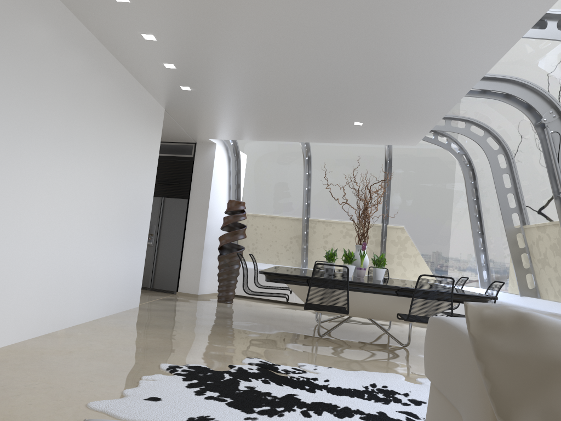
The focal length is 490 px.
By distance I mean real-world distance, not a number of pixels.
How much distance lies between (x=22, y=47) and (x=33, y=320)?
2270 millimetres

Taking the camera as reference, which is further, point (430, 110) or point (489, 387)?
point (430, 110)

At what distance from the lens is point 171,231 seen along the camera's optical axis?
364 inches

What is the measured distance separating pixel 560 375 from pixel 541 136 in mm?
5790

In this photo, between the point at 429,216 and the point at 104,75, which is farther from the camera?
the point at 429,216

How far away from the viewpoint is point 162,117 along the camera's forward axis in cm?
713

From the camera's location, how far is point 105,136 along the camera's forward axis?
17.4 ft

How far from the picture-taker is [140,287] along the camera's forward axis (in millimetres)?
6928

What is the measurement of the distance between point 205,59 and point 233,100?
1.31 metres

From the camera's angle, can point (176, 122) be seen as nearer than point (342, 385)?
No

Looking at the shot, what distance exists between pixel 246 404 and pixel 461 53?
344 cm

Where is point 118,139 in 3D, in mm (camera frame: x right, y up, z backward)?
(-1883, 825, -5650)

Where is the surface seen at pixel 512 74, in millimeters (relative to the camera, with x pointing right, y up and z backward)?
(2616, 1535, -5478)

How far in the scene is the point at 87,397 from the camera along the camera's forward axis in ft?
9.39

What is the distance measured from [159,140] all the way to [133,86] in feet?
4.20

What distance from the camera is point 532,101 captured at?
5581mm

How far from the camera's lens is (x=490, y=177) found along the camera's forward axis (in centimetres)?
802

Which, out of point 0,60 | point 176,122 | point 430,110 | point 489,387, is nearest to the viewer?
point 489,387

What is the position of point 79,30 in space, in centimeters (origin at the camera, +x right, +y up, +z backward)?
(-187, 167, -451)

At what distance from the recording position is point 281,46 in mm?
4586

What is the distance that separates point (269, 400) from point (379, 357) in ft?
7.46

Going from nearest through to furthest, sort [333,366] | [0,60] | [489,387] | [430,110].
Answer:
[489,387]
[0,60]
[333,366]
[430,110]

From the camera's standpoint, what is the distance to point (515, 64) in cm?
523
